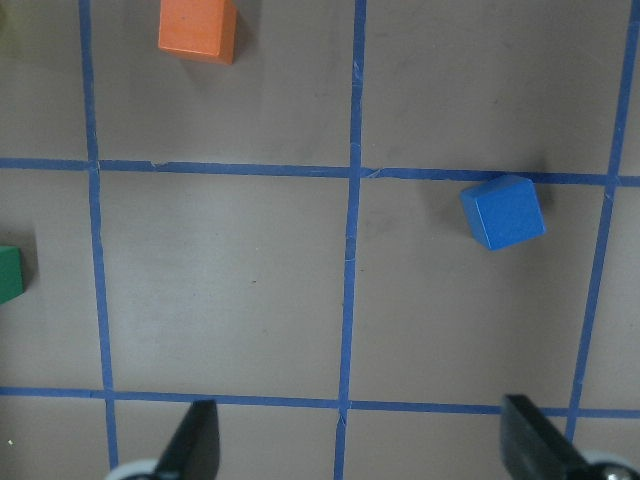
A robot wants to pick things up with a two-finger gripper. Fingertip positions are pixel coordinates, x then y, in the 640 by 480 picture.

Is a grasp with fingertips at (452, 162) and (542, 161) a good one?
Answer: No

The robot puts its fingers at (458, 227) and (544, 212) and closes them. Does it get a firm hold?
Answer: Yes

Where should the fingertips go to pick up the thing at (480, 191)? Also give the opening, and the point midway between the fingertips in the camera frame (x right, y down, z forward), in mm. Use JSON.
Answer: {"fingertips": [[475, 254], [521, 164]], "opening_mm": 88, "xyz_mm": [157, -27, 414]}

